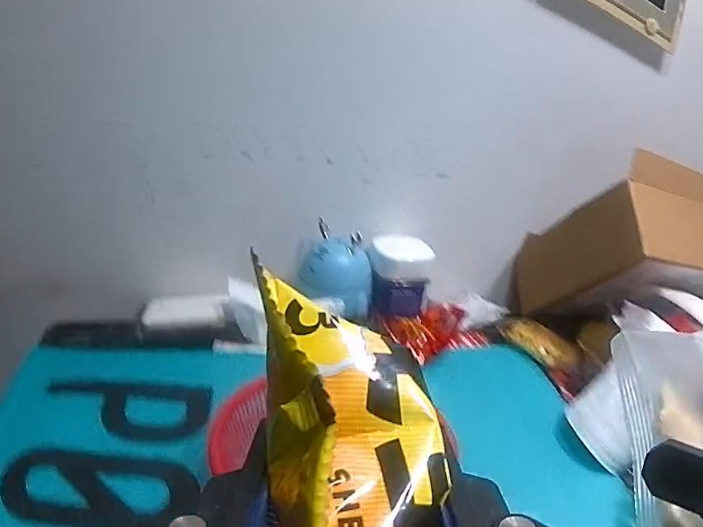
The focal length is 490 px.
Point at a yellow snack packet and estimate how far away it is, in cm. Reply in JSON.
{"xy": [359, 476], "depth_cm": 8.2}
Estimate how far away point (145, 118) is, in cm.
47.8
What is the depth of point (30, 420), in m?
0.379
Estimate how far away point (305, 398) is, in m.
0.090
